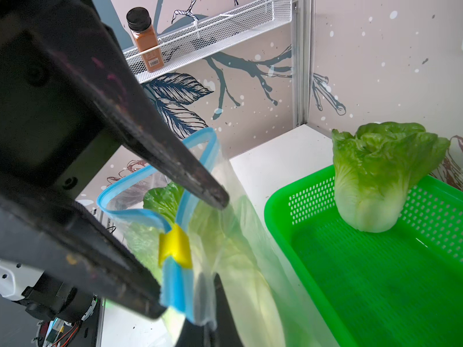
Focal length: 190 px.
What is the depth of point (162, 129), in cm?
6.9
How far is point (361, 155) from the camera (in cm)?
30.5
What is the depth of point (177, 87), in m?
0.568
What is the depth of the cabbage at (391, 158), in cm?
30.5
